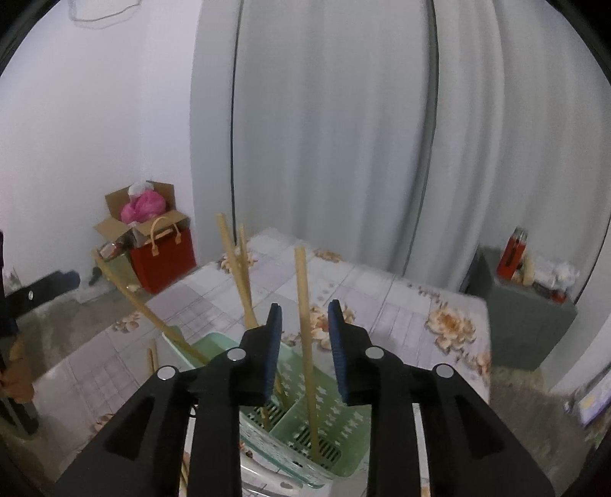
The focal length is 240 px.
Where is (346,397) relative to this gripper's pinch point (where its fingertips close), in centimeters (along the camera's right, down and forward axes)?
(1.3, 1.2, -6.2)

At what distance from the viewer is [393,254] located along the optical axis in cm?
102.1

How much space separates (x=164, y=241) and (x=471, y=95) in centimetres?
145.4

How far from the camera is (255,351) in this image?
82 mm

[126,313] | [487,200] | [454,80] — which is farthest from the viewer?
[126,313]

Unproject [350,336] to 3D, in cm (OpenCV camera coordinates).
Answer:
(2.0, 3.4, 9.2)

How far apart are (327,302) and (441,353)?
0.756 feet

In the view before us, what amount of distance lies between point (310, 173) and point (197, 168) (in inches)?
22.07

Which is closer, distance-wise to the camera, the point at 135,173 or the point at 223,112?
the point at 223,112

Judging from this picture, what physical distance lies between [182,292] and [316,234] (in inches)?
33.28

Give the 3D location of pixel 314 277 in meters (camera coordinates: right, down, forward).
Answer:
(0.024, 0.052, 0.494)

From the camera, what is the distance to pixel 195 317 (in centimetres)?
36.4

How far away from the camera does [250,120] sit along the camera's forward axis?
41.65 inches

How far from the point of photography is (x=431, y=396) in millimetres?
59

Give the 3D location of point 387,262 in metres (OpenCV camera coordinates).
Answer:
(0.394, 0.045, 1.048)

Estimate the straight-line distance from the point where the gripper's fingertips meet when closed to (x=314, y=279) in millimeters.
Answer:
359

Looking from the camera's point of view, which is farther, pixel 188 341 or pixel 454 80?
pixel 454 80

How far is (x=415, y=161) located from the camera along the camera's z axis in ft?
2.62

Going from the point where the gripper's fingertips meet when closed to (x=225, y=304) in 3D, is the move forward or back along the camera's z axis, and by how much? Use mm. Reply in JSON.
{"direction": "forward", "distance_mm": 271}

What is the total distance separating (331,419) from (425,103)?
978 millimetres

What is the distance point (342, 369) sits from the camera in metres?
0.08

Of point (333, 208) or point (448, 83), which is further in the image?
point (333, 208)

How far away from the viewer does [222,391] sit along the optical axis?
0.06 m

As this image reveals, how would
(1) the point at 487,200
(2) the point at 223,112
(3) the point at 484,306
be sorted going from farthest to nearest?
(2) the point at 223,112
(1) the point at 487,200
(3) the point at 484,306

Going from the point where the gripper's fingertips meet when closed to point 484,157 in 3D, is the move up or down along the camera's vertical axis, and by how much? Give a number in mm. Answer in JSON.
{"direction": "up", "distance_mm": 379}

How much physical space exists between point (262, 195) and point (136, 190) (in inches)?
29.57

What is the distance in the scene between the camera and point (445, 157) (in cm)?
64.7
